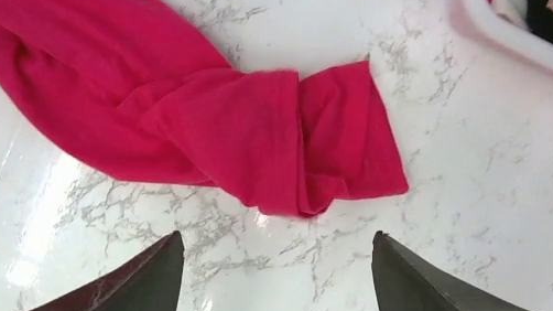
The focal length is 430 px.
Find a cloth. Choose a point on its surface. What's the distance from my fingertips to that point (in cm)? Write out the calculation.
Where the fingertips would meet: at (276, 245), depth ≈ 14.9 cm
Cloth: at (111, 74), depth ≈ 33.6 cm
Ahead = object depth - fingertip depth = 33.6 - 14.9 = 18.7 cm
Right of the fingertips ≈ -13.2 cm
Down from the fingertips ≈ -10.7 cm
Straight-line distance = √(ahead² + right² + down²) = √(18.7² + (-13.2)² + (-10.7)²) = 25.3 cm
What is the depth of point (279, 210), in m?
0.348
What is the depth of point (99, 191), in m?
0.360
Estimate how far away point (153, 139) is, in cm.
35.0
